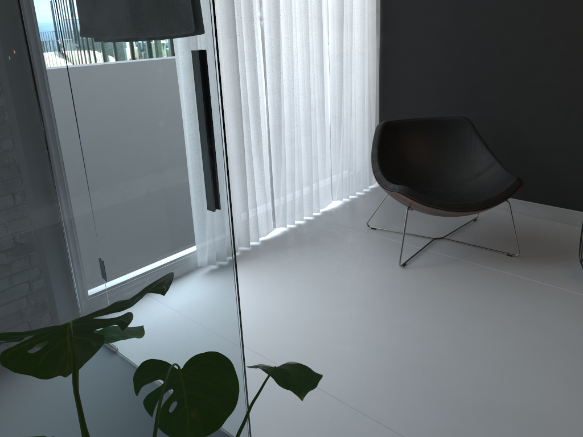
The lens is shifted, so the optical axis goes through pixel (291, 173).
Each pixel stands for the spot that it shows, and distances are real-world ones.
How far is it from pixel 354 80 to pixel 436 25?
67 centimetres

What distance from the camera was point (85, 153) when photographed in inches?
41.3

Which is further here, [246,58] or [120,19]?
[246,58]

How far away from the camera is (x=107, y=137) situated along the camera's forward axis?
1.08 meters

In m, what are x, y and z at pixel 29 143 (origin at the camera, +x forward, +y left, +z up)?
(0.96, 0.50, 0.06)

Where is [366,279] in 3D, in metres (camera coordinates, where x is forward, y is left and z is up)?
(2.66, -0.40, -0.56)

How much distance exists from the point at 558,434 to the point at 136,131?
5.33 feet

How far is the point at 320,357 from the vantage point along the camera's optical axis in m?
2.07

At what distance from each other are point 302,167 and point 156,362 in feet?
8.04

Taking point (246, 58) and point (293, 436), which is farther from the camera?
point (246, 58)

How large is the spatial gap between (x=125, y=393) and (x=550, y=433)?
1358 mm

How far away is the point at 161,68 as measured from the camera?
1150 mm

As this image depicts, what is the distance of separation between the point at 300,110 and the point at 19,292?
245 cm

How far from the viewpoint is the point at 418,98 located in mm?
3694

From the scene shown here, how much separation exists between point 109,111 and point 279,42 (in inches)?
78.2

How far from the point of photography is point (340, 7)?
3313 millimetres

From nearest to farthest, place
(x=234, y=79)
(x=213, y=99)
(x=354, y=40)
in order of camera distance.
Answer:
(x=213, y=99), (x=234, y=79), (x=354, y=40)

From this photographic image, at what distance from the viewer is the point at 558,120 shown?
3096 mm

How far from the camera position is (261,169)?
120 inches

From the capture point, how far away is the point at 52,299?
1.05m

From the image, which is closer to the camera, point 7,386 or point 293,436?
point 7,386

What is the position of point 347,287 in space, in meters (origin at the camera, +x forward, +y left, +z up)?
(2.59, -0.29, -0.58)

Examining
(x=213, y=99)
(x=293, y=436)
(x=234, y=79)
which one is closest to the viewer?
(x=213, y=99)
